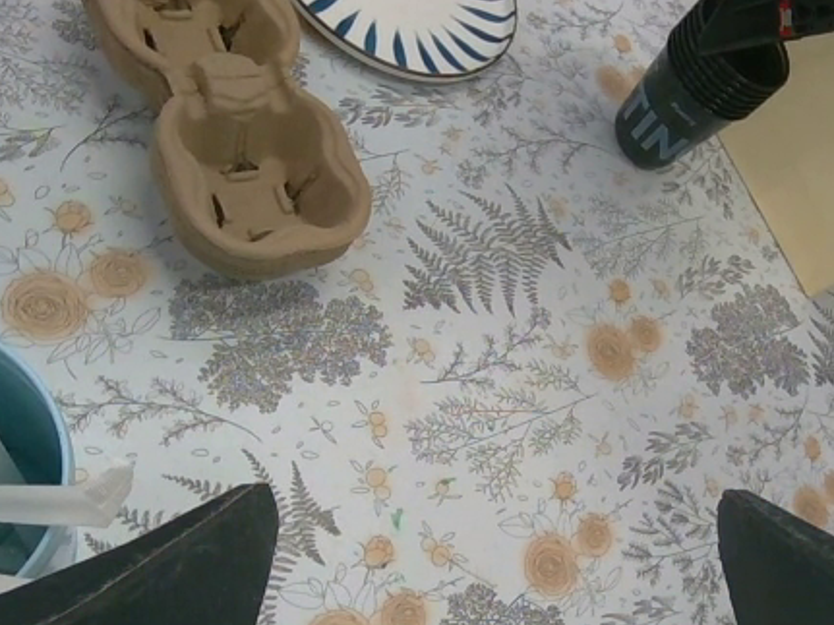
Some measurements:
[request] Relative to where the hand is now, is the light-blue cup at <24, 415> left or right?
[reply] left
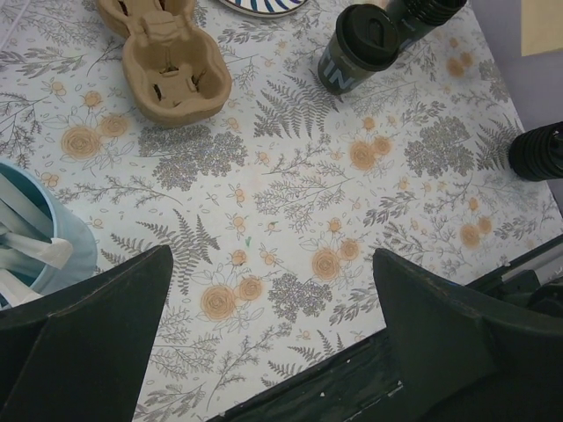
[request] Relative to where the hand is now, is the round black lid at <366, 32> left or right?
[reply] right
